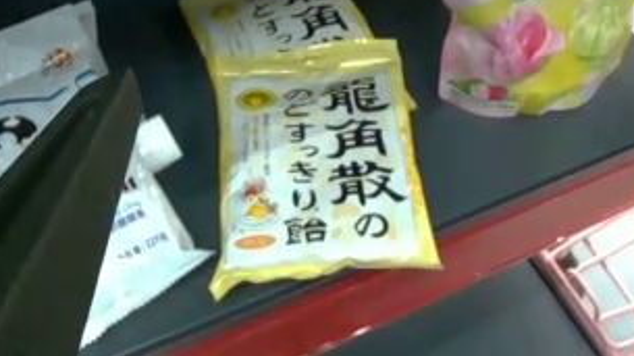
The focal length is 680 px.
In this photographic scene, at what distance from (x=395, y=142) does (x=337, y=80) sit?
0.075 metres

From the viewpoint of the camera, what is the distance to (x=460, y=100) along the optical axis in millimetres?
488

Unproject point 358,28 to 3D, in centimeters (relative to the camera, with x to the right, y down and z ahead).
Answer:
(3.3, -11.5, 52.0)

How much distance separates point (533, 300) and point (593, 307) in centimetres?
7.3

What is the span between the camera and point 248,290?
15.96 inches

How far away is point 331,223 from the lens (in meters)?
0.404

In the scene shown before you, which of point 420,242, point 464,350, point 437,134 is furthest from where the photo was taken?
point 464,350

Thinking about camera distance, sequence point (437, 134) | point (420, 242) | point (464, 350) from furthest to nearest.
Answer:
point (464, 350) > point (437, 134) > point (420, 242)

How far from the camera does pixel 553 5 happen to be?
16.88 inches

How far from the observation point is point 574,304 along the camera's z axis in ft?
2.645

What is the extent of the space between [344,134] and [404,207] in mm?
69

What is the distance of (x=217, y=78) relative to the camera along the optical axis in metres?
0.495

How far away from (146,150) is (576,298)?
57.5cm

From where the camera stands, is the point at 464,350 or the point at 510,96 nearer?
the point at 510,96

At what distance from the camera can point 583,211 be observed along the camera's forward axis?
18.54 inches

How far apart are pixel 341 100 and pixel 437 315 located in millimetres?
445

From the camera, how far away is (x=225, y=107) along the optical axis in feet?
1.553

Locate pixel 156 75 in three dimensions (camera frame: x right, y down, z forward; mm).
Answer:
(-120, -77, 521)

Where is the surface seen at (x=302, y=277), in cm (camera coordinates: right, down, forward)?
(-0.7, 5.7, 39.6)

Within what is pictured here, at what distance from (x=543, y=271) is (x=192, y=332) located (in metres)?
0.577

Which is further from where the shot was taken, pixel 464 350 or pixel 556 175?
pixel 464 350

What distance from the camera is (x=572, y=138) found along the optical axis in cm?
47.2
